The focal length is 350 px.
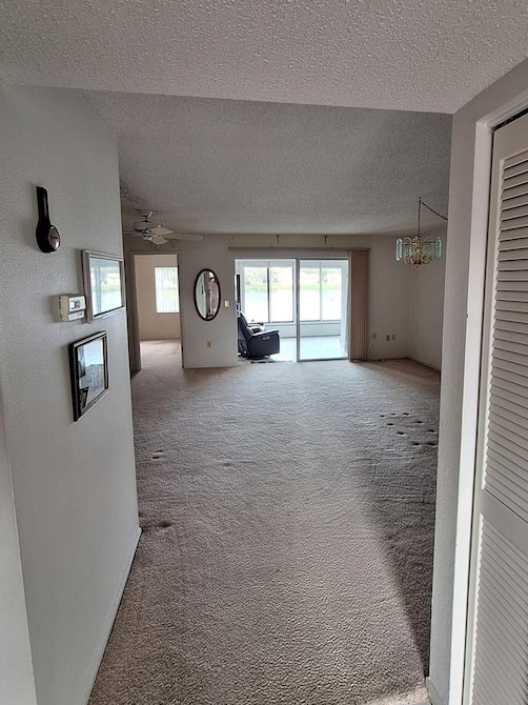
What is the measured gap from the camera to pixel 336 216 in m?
4.05

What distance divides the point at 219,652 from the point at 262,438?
6.56 feet

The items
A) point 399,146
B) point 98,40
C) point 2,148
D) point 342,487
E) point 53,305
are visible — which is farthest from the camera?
point 342,487

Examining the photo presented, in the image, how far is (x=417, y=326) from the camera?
6296 mm

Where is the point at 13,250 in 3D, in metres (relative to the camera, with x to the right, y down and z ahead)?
(-0.68, -0.28, 0.96)

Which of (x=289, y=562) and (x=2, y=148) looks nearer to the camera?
(x=2, y=148)

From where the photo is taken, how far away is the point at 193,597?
6.20 ft

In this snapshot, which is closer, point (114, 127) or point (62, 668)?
point (62, 668)

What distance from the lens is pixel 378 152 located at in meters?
2.00

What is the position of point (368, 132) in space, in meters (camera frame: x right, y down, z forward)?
(0.56, -1.17, 1.72)

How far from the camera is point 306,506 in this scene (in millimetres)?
2548

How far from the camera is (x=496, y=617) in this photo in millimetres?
1115

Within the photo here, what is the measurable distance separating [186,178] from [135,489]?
2.17 m

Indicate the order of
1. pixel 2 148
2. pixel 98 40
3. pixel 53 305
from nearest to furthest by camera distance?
1. pixel 98 40
2. pixel 2 148
3. pixel 53 305

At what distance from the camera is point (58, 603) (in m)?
1.24

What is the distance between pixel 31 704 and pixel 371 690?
1154 mm

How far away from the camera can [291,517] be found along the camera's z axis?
244 cm

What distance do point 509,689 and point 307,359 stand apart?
17.9 ft

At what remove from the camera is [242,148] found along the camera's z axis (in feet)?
6.46

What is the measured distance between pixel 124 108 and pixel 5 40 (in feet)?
2.87

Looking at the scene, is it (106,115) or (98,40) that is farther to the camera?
(106,115)

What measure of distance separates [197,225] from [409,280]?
13.1ft

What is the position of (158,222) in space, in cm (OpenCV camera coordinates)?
(-137, -173, 449)
